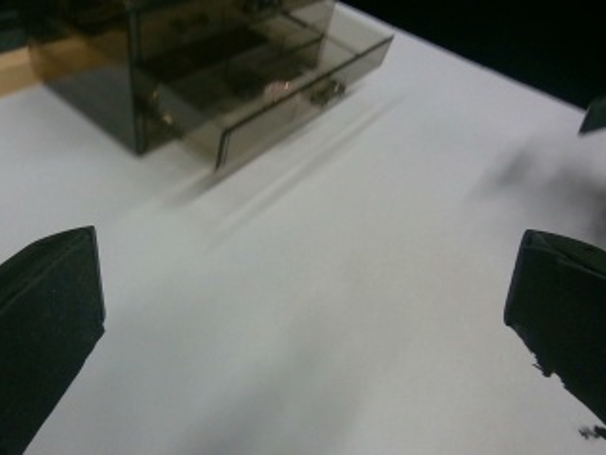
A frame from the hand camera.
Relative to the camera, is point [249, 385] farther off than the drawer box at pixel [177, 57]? no
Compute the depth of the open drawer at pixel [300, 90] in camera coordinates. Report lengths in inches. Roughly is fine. Looks like 11 inches.
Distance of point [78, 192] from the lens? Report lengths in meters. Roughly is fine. The depth is 0.25 meters.
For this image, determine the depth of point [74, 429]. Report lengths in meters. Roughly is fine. 0.17 meters, roughly.
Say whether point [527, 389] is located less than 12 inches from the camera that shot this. yes
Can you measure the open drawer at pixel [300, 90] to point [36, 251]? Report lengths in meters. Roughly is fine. Looks like 0.23 meters.
